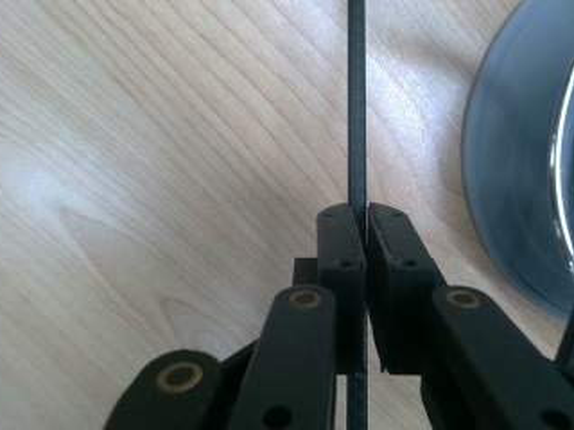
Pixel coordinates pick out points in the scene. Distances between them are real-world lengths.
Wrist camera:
1. What is the direct line distance between the point at (47, 412) and the point at (205, 235)?
approximately 11.2 centimetres
2. Give me the range from the camera to the point at (126, 235).
approximately 17.0 centimetres
3. From the camera, how far is the point at (183, 223)?
approximately 16.6 centimetres
4. Could you tell me how far apart the point at (60, 384) and the point at (183, 223) really are?
approximately 9.5 centimetres
5. depth from camera for the point at (404, 283)
approximately 7.3 centimetres
6. Please compute the straight-line distance between the point at (325, 278) and the point at (404, 283).
approximately 1.5 centimetres
